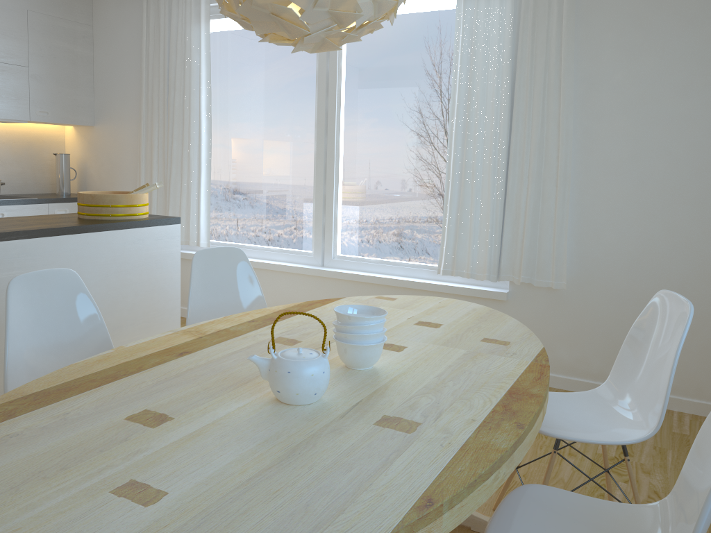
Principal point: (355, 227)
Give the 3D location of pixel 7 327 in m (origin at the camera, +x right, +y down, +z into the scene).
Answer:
(-1.09, 0.31, 1.92)

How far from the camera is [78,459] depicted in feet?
3.75

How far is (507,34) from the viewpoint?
11.6 ft

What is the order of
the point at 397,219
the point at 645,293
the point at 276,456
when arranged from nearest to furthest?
the point at 276,456 → the point at 645,293 → the point at 397,219

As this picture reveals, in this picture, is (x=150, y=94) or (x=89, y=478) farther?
(x=150, y=94)

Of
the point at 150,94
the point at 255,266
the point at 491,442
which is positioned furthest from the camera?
the point at 150,94

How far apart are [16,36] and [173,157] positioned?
1483mm

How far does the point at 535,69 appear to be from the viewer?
3513 mm

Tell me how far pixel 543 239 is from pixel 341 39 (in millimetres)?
2303

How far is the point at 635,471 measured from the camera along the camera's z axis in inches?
105

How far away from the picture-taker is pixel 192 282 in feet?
8.62

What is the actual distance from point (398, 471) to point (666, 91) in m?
2.90

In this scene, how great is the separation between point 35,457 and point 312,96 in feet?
11.7

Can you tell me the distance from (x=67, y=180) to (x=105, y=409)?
4.48 meters

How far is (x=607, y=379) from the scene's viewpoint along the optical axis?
226 cm

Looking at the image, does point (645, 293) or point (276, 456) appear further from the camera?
point (645, 293)

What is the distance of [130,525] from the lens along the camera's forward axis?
94 centimetres

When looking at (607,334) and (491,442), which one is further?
(607,334)

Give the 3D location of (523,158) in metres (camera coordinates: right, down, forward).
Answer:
(0.98, -0.40, 3.57)

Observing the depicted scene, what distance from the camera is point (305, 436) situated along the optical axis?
127cm

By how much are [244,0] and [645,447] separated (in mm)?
2677

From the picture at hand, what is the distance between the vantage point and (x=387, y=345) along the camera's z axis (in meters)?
1.92

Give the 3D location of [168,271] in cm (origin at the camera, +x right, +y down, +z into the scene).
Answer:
(-108, 25, 354)
